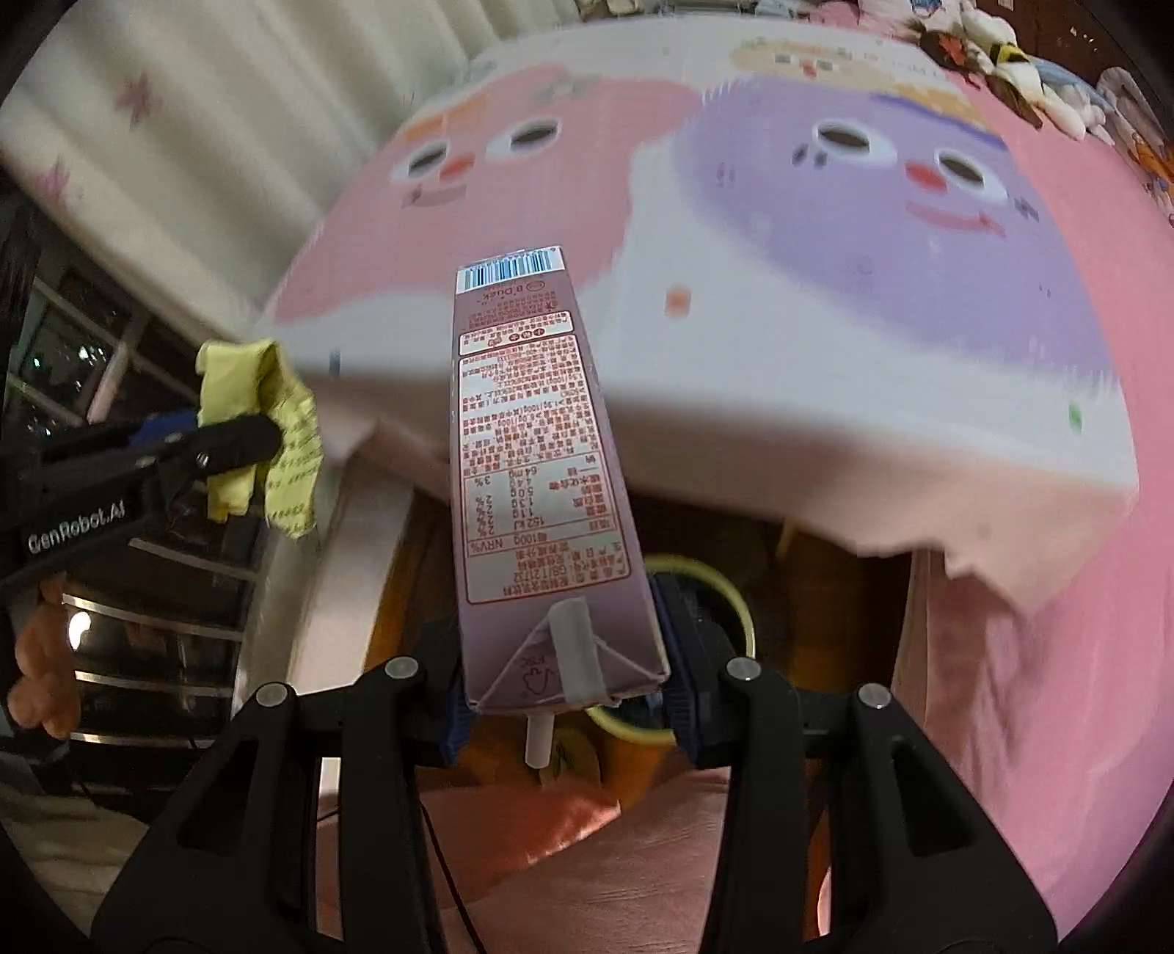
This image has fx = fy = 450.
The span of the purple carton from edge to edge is 1.4 inches.
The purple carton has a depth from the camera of 3.3 inches.
